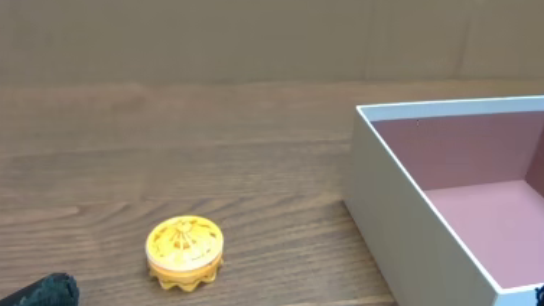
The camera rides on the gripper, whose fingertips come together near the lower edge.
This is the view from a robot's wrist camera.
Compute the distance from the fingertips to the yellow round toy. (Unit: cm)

23.5 centimetres

